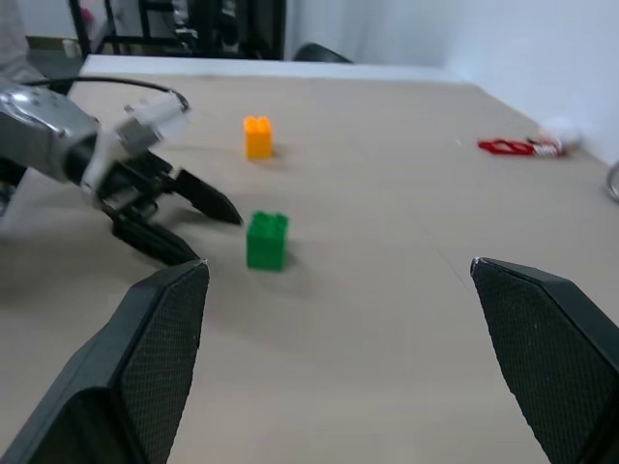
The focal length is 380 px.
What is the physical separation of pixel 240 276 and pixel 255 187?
13.9cm

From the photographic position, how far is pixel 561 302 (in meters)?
0.07

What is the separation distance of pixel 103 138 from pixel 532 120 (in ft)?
2.25

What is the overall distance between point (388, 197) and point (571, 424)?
0.38m

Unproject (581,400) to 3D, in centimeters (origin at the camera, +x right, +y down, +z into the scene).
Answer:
(4.6, 2.8, 6.3)

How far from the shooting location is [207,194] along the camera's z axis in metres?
0.36

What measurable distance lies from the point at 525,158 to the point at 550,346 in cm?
59.2

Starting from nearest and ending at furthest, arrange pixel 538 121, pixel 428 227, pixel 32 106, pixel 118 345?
pixel 118 345
pixel 32 106
pixel 428 227
pixel 538 121

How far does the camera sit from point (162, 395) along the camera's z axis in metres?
0.07

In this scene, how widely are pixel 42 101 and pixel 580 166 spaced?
2.227 feet

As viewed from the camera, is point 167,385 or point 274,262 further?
point 274,262

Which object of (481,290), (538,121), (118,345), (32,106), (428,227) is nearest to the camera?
(118,345)

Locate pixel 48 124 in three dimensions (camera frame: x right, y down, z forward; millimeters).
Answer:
(-195, -82, 287)

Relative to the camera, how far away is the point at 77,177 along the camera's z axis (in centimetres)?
30.3

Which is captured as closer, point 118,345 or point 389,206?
point 118,345

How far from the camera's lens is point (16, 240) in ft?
1.04

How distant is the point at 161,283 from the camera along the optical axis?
0.250 feet

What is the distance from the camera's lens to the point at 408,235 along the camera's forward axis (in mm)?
381

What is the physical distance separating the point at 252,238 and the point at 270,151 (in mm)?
195

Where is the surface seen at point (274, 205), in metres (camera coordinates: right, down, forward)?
(-0.032, -0.027, 0.396)

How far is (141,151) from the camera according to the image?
29.9 cm

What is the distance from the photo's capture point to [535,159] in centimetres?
57.2

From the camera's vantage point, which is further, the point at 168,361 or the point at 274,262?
the point at 274,262
